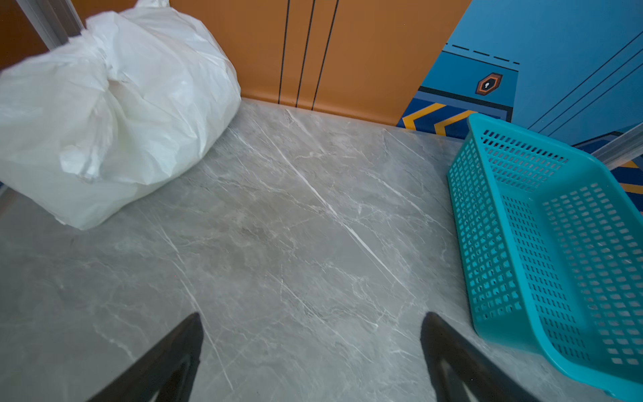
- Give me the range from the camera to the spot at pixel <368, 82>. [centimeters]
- Roughly 44.9 cm from the viewpoint.
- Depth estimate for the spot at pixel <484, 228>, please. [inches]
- The depth is 12.0 in.
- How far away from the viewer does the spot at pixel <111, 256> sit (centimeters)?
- The spot at pixel <111, 256> sits about 25.0 cm away.
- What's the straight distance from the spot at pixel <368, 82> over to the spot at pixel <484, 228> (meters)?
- 0.317 m
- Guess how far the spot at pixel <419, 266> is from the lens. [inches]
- 13.1 in.
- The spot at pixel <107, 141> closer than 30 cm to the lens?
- Yes
